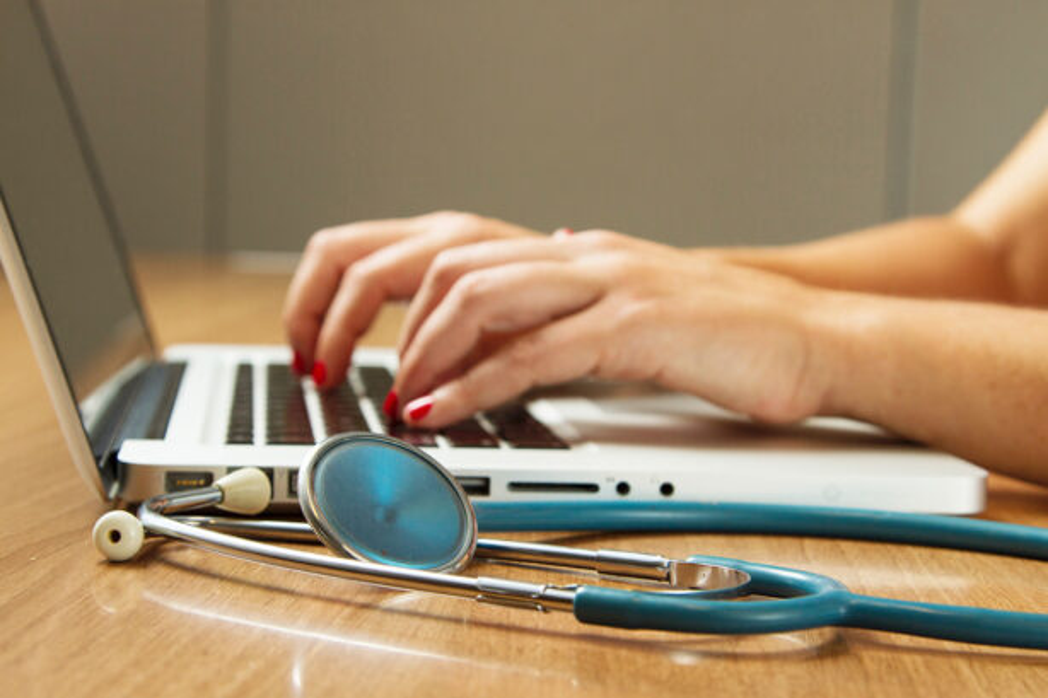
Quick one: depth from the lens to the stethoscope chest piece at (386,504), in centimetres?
The stethoscope chest piece at (386,504) appears at a camera distance of 45.6 cm.
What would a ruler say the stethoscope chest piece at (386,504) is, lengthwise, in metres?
Measured end to end, the stethoscope chest piece at (386,504) is approximately 0.046 m.
